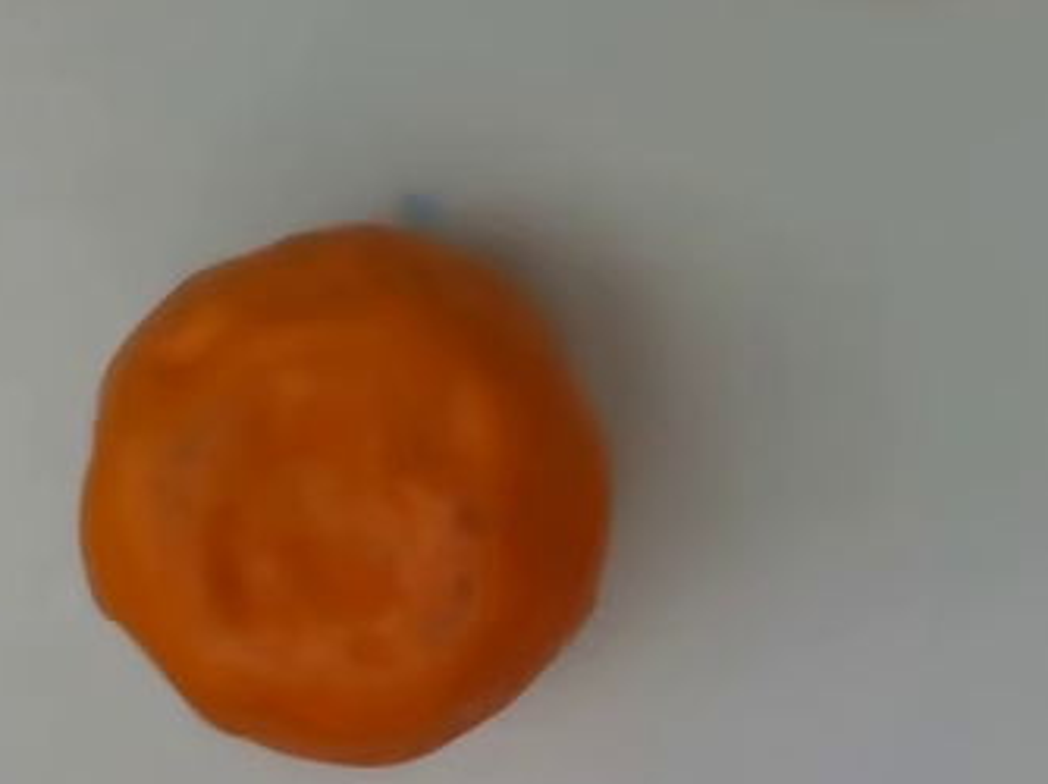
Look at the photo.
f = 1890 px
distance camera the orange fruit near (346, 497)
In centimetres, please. 24.9
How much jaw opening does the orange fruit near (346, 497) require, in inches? 2.8
